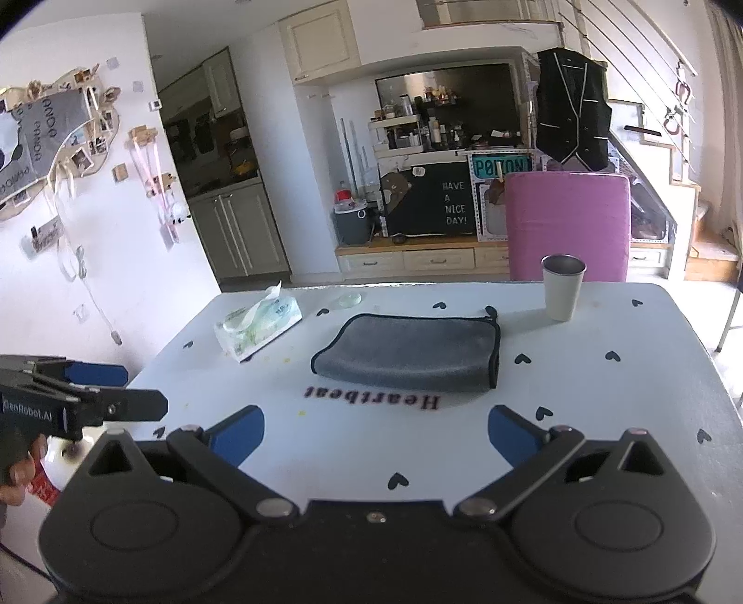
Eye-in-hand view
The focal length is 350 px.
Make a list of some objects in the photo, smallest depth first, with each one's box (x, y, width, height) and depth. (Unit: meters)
- white paper cup: [542, 255, 45, 67]; 0.517 m
- gray folded towel: [311, 307, 190, 85]; 0.553 m
- tissue pack: [215, 283, 87, 78]; 0.657 m
- black vest: [536, 48, 76, 123]; 1.433 m
- beige wall cabinet: [279, 0, 82, 83]; 1.594 m
- pink chair: [504, 172, 127, 110]; 1.620 m
- beige wall cabinet: [202, 49, 39, 68]; 1.854 m
- green license plate sign: [472, 154, 60, 26]; 1.863 m
- black letter board: [386, 162, 90, 74]; 2.153 m
- gray trash bin: [334, 201, 39, 44]; 2.423 m
- beige wall cabinet: [189, 182, 100, 99]; 2.657 m

